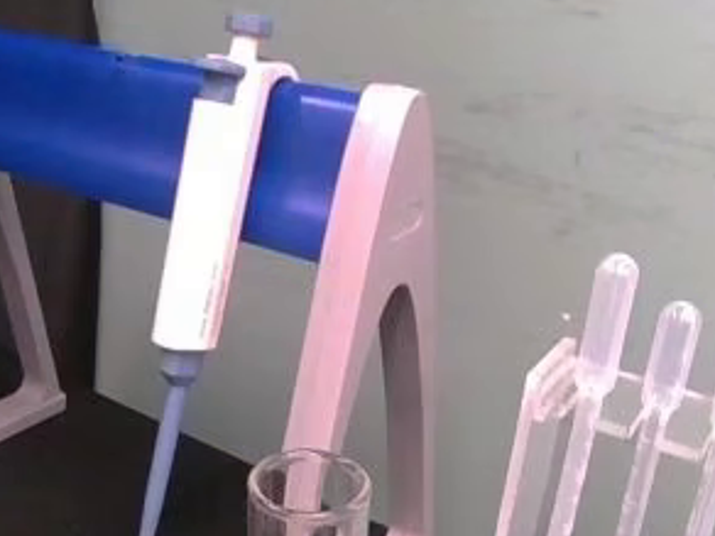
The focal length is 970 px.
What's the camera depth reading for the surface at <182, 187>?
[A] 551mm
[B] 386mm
B
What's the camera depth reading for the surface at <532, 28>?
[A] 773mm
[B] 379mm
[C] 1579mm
A
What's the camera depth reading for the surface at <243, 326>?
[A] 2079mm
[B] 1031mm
B
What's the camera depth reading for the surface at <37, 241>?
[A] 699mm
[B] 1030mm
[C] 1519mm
B
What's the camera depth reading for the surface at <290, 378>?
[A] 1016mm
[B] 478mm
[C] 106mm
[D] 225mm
A
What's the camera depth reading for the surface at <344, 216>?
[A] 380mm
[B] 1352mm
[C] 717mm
A
